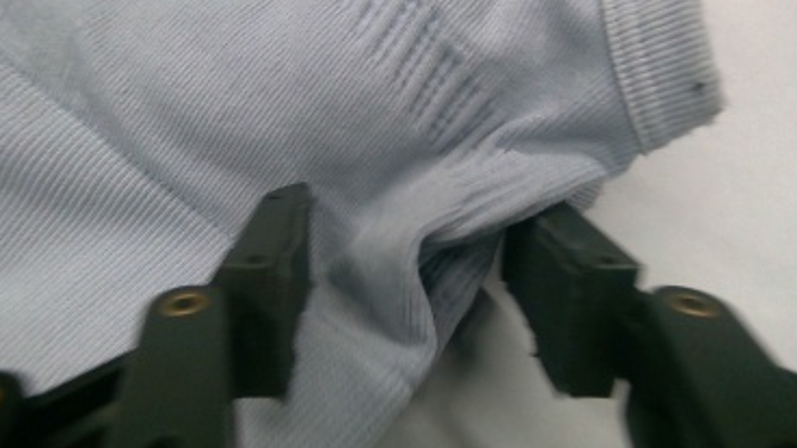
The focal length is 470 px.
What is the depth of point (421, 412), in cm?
9.3
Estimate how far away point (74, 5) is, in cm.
13.3
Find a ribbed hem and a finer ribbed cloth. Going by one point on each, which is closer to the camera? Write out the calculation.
Ribbed hem: pixel (652, 20), depth ≈ 7.9 cm
Finer ribbed cloth: pixel (163, 72), depth ≈ 11.3 cm
Compare the depths: 7.9 < 11.3
Closer: ribbed hem
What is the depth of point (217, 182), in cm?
11.0
